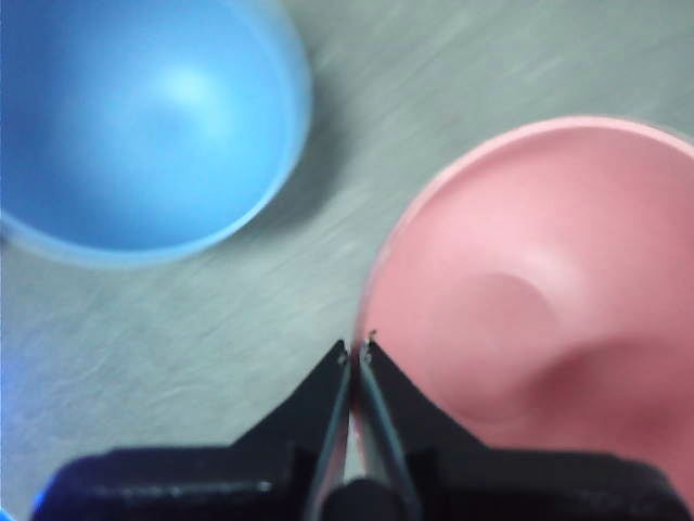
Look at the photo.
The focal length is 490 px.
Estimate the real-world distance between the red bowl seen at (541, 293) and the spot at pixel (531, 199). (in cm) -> 3.8
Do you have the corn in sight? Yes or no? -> no
